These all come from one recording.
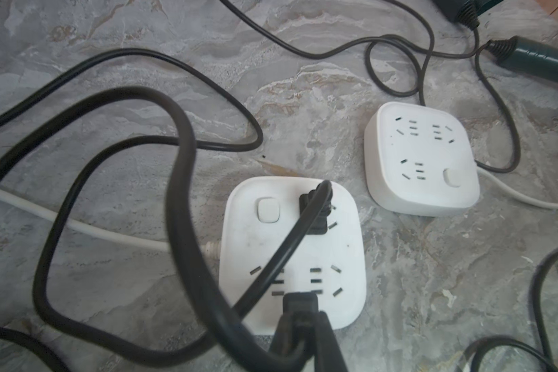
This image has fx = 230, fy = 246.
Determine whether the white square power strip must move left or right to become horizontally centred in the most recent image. left
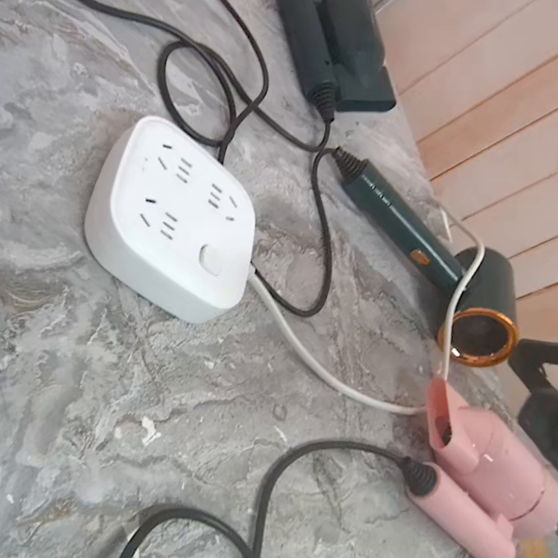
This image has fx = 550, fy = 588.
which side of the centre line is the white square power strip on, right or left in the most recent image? left
